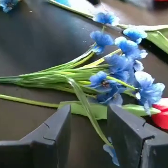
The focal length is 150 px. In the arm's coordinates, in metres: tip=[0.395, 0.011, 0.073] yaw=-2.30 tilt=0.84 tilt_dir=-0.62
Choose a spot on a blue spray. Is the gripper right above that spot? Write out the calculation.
Blue spray: at (122, 70)
Going straight down, the gripper lands at: (94, 129)
Gap right in the picture: about 0.035 m
Gap up in the picture: about 0.060 m
Picture right, in the arm's axes = (cos(yaw), sin(yaw)) = (cos(-2.30), sin(-2.30)) = (-0.666, -0.746)
Picture up, in the arm's axes = (-sin(yaw), cos(yaw)) = (0.746, -0.666)
Move = gap right * picture right + gap up * picture up = 0.035 * (-0.666, -0.746) + 0.060 * (0.746, -0.666) = (0.021, -0.066) m
Target = tip + move = (0.395, 0.011) + (0.021, -0.066) = (0.416, -0.055) m
Length of the move = sqrt(0.021^2 + (-0.066)^2) = 0.069 m
Lined up (within 0.02 m)? 0.069 >= 0.02, so no
